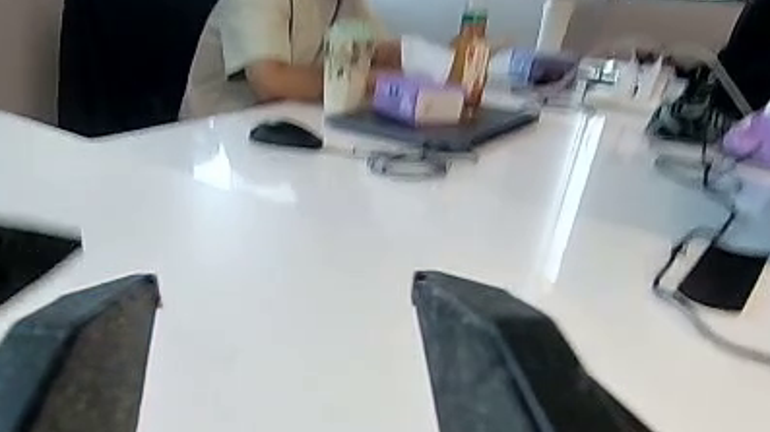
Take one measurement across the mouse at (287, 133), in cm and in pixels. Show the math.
Real span ≈ 9.7 cm
Edge pixels: (253, 129), (320, 138)
Apparent span = √((320 − 253)² + (138 − 129)²) = 68 px
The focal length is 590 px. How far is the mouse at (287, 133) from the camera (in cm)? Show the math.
Distance from the camera = focal length × real span / apparent span = 590 × 9.7 / 68 = 84.2 cm
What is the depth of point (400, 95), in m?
0.940
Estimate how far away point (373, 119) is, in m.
0.942
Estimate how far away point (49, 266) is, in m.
0.160
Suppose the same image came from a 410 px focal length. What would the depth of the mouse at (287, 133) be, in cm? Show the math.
Distance from the camera = focal length × real span / apparent span = 410 × 9.7 / 68 = 58.5 cm
